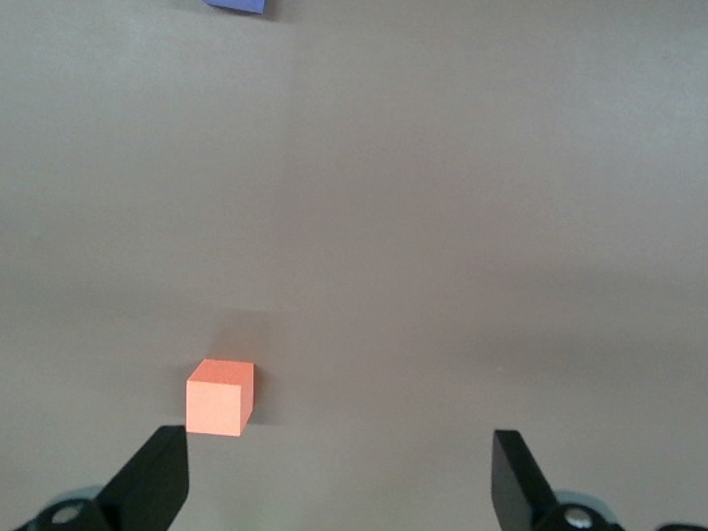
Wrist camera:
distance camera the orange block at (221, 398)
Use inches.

about 22.7 inches

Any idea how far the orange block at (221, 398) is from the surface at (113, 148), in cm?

about 29.7 centimeters

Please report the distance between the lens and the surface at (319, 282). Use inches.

about 23.5 inches

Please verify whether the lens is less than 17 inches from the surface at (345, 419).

no

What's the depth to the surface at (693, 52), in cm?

about 51.4 centimeters

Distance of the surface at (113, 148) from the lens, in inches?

about 22.5 inches

